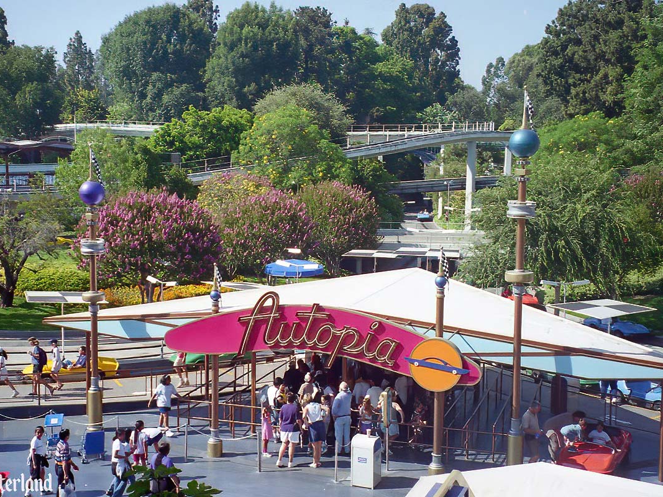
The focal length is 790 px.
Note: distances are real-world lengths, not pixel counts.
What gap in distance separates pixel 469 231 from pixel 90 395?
40255 mm

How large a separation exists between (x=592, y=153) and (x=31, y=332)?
45.5 metres

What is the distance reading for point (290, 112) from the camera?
63913 millimetres

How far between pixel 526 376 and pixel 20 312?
24.9m

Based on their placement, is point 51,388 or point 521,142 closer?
point 521,142

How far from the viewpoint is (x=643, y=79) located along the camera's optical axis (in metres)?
63.1

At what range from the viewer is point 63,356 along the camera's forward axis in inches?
1035

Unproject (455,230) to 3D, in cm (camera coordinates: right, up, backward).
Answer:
(1004, 148, -6390)

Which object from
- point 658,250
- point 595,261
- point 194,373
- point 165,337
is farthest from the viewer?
point 658,250

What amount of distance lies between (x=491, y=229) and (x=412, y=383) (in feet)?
69.1

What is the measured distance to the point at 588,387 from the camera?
24.8 m

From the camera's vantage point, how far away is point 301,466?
17.1 m

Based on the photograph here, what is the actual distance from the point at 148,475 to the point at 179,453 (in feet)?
33.8

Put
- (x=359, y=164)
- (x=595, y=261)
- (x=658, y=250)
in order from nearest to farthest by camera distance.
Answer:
1. (x=595, y=261)
2. (x=658, y=250)
3. (x=359, y=164)

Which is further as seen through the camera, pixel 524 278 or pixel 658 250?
pixel 658 250

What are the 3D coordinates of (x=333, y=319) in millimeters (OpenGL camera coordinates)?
(54, -1533, -17079)

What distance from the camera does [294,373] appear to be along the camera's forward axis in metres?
19.7

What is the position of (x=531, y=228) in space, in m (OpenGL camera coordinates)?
(9.39, 0.92, -37.09)

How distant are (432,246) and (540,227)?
71.2 ft

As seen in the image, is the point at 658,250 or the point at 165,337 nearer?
the point at 165,337

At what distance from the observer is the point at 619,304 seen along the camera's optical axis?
84.4ft

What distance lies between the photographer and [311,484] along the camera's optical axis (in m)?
16.1

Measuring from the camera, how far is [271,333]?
57.3 feet
